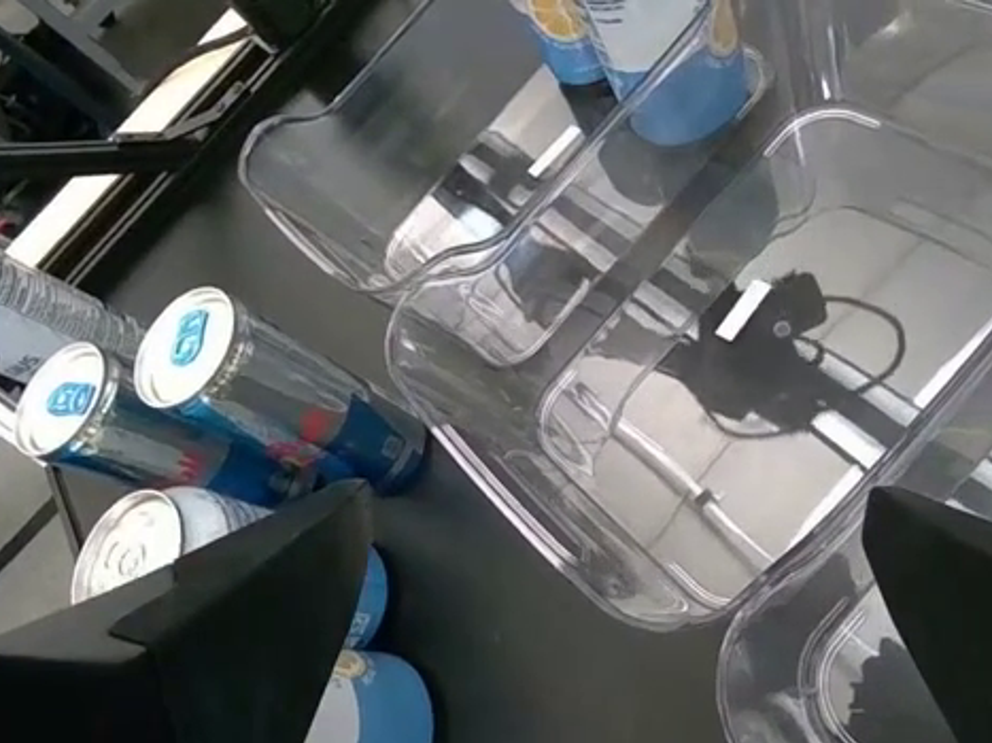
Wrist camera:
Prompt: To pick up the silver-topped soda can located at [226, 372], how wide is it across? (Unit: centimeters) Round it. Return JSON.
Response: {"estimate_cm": 5}

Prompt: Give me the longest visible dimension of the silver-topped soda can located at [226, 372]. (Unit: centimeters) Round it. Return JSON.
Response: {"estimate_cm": 14}

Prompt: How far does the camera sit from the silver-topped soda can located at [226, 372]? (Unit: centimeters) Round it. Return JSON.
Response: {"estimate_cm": 27}

